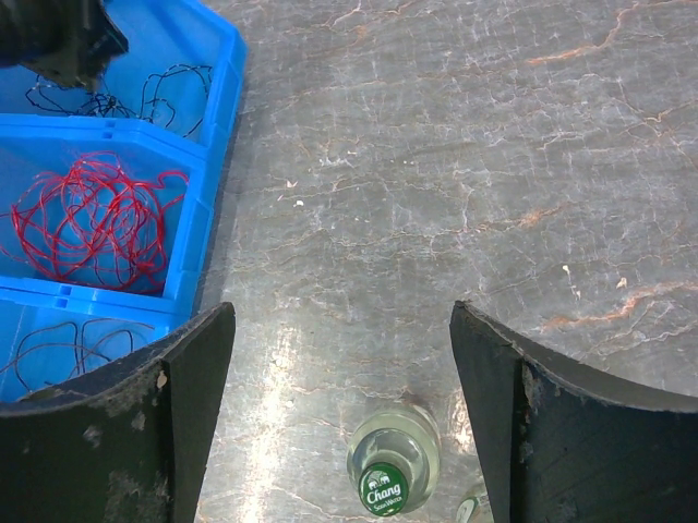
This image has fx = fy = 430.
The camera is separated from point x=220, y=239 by 46.0cm.
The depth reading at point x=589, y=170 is 40.2cm.
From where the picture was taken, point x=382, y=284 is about 41.6cm away.
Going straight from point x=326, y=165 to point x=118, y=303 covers 24.1cm.
